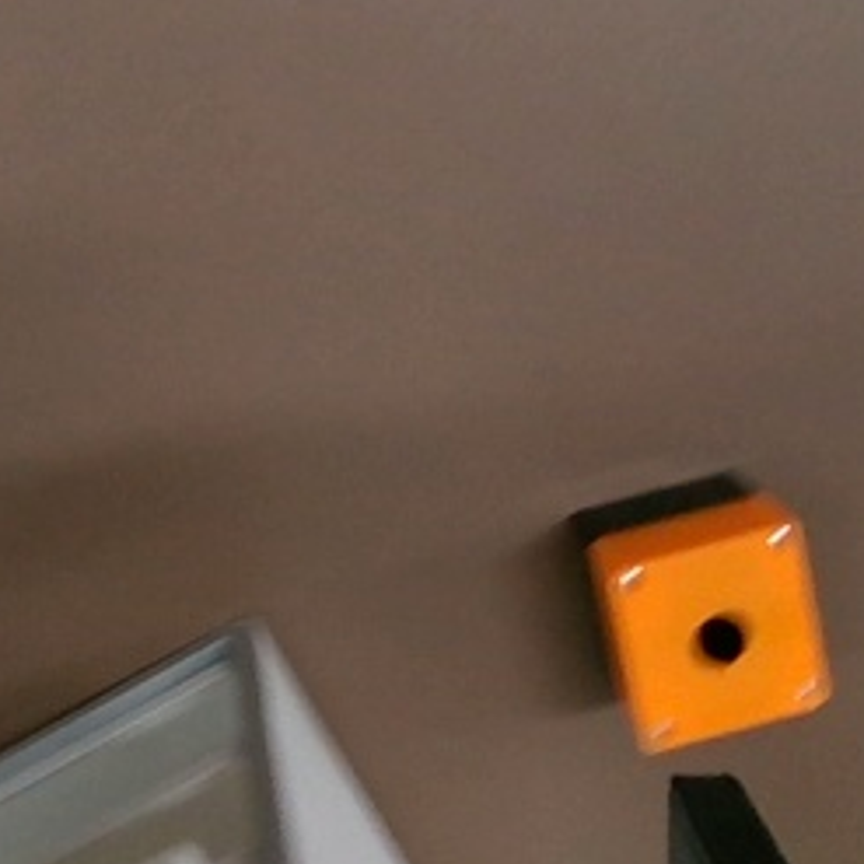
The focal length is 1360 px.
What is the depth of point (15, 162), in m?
0.507
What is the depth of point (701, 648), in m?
0.509
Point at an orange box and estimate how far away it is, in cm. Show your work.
Position in the image: (697, 568)
Edge pixels: (678, 488), (742, 728)
Apparent size = √((742 − 678)² + (728 − 488)²) = 248 px
Real size ≈ 9.7 cm
Depth = focal length × real size / apparent size = 1360 × 9.7 / 248 = 53.2 cm
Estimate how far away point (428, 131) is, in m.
0.518
